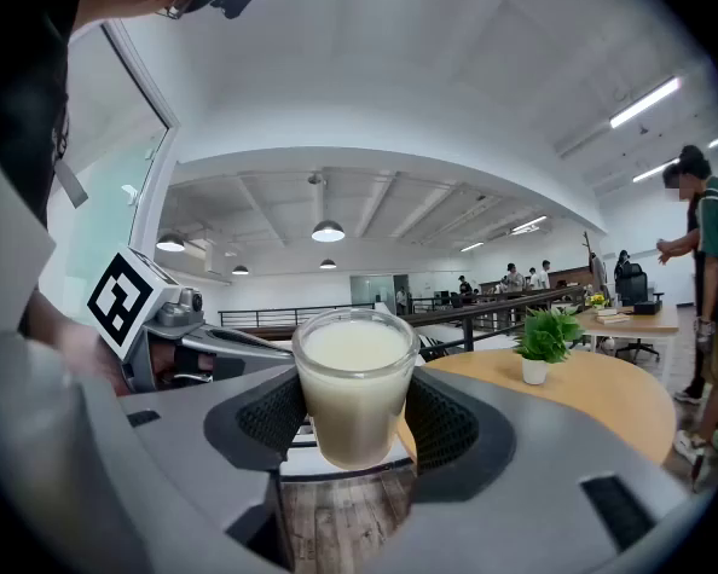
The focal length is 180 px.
Who's closer to the camera, the surface at 381,366 or the surface at 348,285?
A: the surface at 381,366
B: the surface at 348,285
A
Let me check the distance from the surface at 406,251 to the cup near 353,389.
A: 4.30 m
B: 6.70 m
B
what depth is the cup near 353,389 at
A: 0.06 m
B: 0.03 m
A
Is the surface at 214,192 at a shallower depth than the surface at 478,137?
A: Yes
B: No
B
camera-to-surface at 406,251 minus camera-to-surface at 293,392?
A: 23.64 m
B: 6.33 m
C: 15.24 m
D: 9.82 m
B
I need the actual distance from the surface at 282,291 to the surface at 381,366, not the on-screen one.
A: 6.68 m
B: 9.84 m
A
Compute the depth of the surface at 282,291 in camera coordinates.
A: 3.26 m
B: 6.18 m
B
